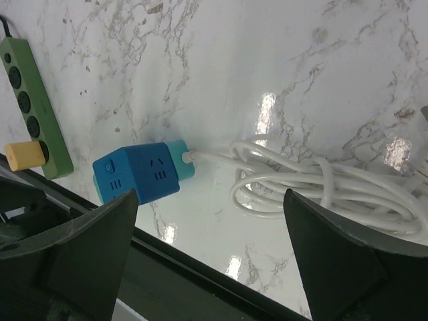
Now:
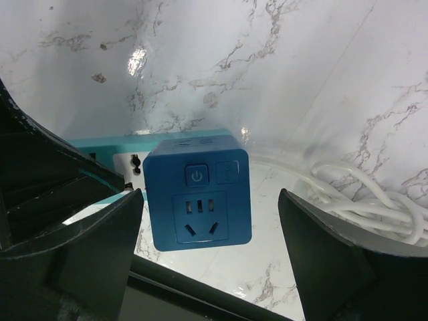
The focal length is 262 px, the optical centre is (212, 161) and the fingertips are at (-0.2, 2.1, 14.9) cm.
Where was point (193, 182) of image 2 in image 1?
[108, 171]
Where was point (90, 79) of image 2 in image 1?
[114, 131]
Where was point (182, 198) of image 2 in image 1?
[108, 181]
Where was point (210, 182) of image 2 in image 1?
[115, 169]
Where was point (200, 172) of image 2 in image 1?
[108, 165]
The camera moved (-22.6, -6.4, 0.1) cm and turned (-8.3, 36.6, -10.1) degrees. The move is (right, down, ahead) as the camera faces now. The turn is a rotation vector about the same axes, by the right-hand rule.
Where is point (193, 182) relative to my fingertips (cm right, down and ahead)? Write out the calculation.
In image 1: (108, 171)
Lens distortion: small
With the camera's turn undone = (108, 171) rotated by (8.3, -36.6, 10.1) degrees = (-211, 68)
Parallax in x = -211 - 193 = -404 px
Pixels from centre = -211 - 212 = -423 px
Depth = (focal length * move right - pixels from centre * move ahead) / parallax = (262 * (-22.6) - (-423) * 0.1) / (-404) = (-5921.2 - (-42.3)) / (-404) = -5878.9 / (-404) = 14.6 cm
Right of the camera = (x - centre x) * depth / focal length = (193 - 212) * 14.6 / 262 = -1.1 cm
Down from the camera = (y - centre y) * depth / focal length = (182 - 161) * 14.6 / 262 = 1.2 cm
Offset = (right, down, depth) - fingertips = (-1.1, 1.2, 14.6) - (-0.2, 2.1, 14.9) = (-0.9, -0.9, -0.3) cm
Between the fingers? yes
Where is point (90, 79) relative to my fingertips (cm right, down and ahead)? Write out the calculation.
In image 1: (114, 131)
Lens distortion: small
With the camera's turn undone = (114, 131) rotated by (8.3, -36.6, 10.1) degrees = (-186, 0)
Parallax in x = -186 - 90 = -276 px
Pixels from centre = -186 - 212 = -398 px
Depth = (focal length * move right - pixels from centre * move ahead) / parallax = (262 * (-22.6) - (-398) * 0.1) / (-276) = (-5921.2 - (-39.8)) / (-276) = -5881.4 / (-276) = 21.3 cm
Right of the camera = (x - centre x) * depth / focal length = (90 - 212) * 21.3 / 262 = -9.9 cm
Down from the camera = (y - centre y) * depth / focal length = (79 - 161) * 21.3 / 262 = -6.7 cm
Offset = (right, down, depth) - fingertips = (-9.9, -6.7, 21.3) - (-0.2, 2.1, 14.9) = (-9.7, -8.8, 6.4) cm
Between the fingers? no
